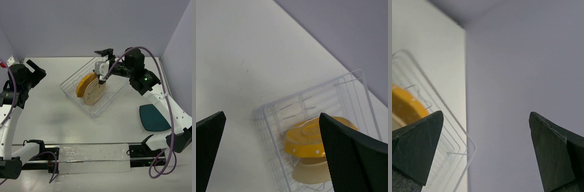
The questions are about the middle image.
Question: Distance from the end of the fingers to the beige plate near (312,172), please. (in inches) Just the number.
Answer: 10.0

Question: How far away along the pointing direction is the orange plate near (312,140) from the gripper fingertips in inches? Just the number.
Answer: 3.2

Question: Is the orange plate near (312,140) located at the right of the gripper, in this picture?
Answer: yes

